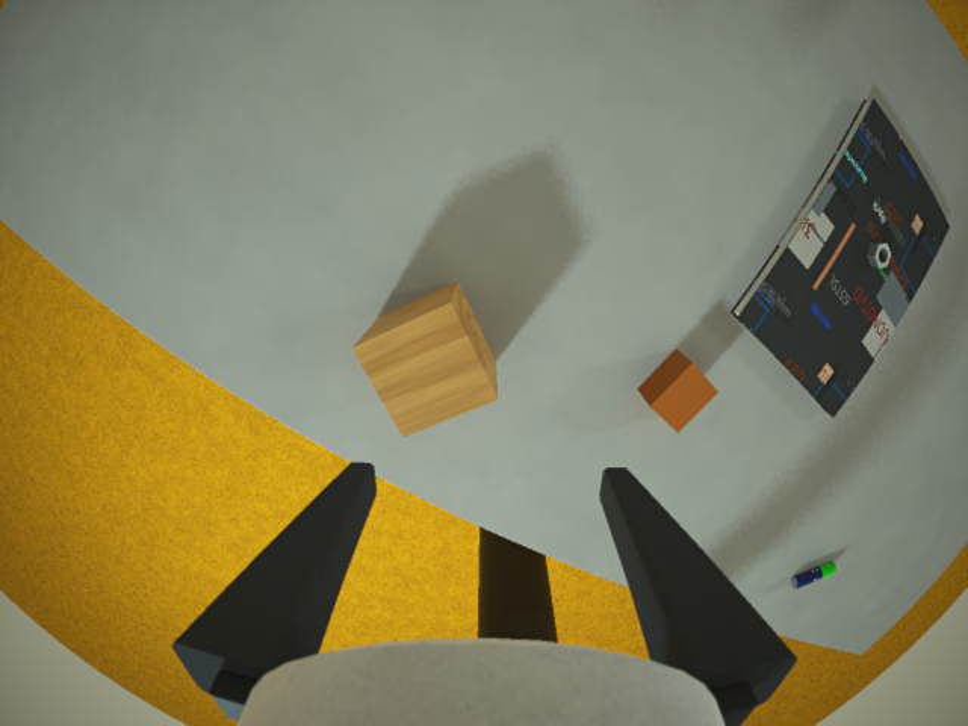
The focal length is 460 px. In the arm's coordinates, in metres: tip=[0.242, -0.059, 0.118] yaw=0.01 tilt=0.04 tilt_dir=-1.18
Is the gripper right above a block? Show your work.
Block: at (428, 360)
Spot straight below the gripper: (487, 341)
Error right in the picture ≈ -0.027 m
Error up in the picture ≈ 0.007 m (measured in the arm's xy plane; from this camera angle, the point appears below the landing spot)
Picture right, in the arm's axes = (cos(yaw), sin(yaw)) = (cos(0.01), sin(0.01)) = (1.000, 0.010)
Picture up, in the arm's axes = (-sin(yaw), cos(yaw)) = (-0.010, 1.000)
Move = error right × picture right + error up × picture up = -0.027 × (1.000, 0.010) + 0.007 × (-0.010, 1.000) = (-0.027, 0.007) m
Target = tip + move = (0.242, -0.059) + (-0.027, 0.007) = (0.215, -0.052) m
Length of the move = √((-0.027)² + 0.007²) = 0.028 m
Lined up (within 0.02 m)? 0.028 ≥ 0.02, so no
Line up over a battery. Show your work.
Battery: at (812, 575)
Spot straight below the gripper: (487, 341)
Error right in the picture ≈ 0.321 m
Error up in the picture ≈ -0.222 m
Picture right, in the arm's axes = (cos(yaw), sin(yaw)) = (cos(0.01), sin(0.01)) = (1.000, 0.010)
Picture up, in the arm's axes = (-sin(yaw), cos(yaw)) = (-0.010, 1.000)
Move = error right × picture right + error up × picture up = 0.321 × (1.000, 0.010) + (-0.222) × (-0.010, 1.000) = (0.323, -0.219) m
Target = tip + move = (0.242, -0.059) + (0.323, -0.219) = (0.565, -0.278) m
Length of the move = √(0.323² + (-0.219)²) = 0.390 m
Already lined up (within 0.02 m)? 0.390 ≥ 0.02, so no
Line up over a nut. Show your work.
Nut: at (878, 257)
Spot straight below the gripper: (487, 341)
Error right in the picture ≈ 0.257 m
Error up in the picture ≈ 0.073 m
Picture right, in the arm's axes = (cos(yaw), sin(yaw)) = (cos(0.01), sin(0.01)) = (1.000, 0.010)
Picture up, in the arm's axes = (-sin(yaw), cos(yaw)) = (-0.010, 1.000)
Move = error right × picture right + error up × picture up = 0.257 × (1.000, 0.010) + 0.073 × (-0.010, 1.000) = (0.256, 0.076) m
Target = tip + move = (0.242, -0.059) + (0.256, 0.076) = (0.498, 0.017) m
Length of the move = √(0.256² + 0.076²) = 0.267 m
Already lined up (within 0.02 m)? 0.267 ≥ 0.02, so no
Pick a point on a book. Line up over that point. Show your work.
Book: at (831, 268)
Spot straight below the gripper: (487, 341)
Error right in the picture ≈ 0.220 m
Error up in the picture ≈ 0.060 m
Picture right, in the arm's axes = (cos(yaw), sin(yaw)) = (cos(0.01), sin(0.01)) = (1.000, 0.010)
Picture up, in the arm's axes = (-sin(yaw), cos(yaw)) = (-0.010, 1.000)
Move = error right × picture right + error up × picture up = 0.220 × (1.000, 0.010) + 0.060 × (-0.010, 1.000) = (0.219, 0.062) m
Target = tip + move = (0.242, -0.059) + (0.219, 0.062) = (0.461, 0.003) m
Length of the move = √(0.219² + 0.062²) = 0.228 m
Already lined up (within 0.02 m)? 0.228 ≥ 0.02, so no
